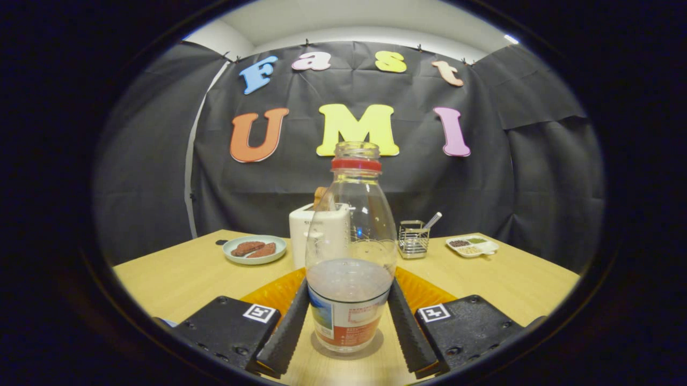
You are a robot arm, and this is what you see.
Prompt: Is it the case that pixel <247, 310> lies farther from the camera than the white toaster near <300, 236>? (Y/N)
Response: N

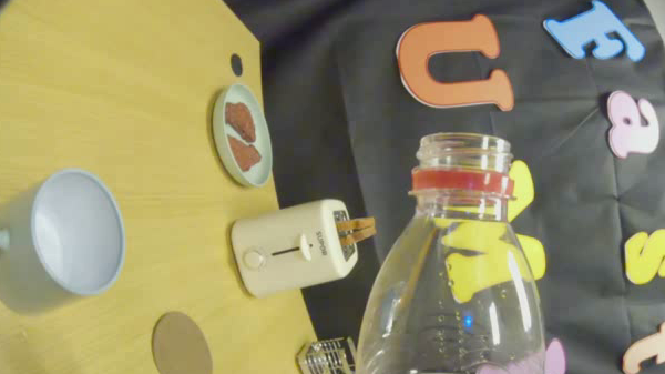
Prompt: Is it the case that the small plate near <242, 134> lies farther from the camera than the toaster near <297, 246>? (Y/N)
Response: Y

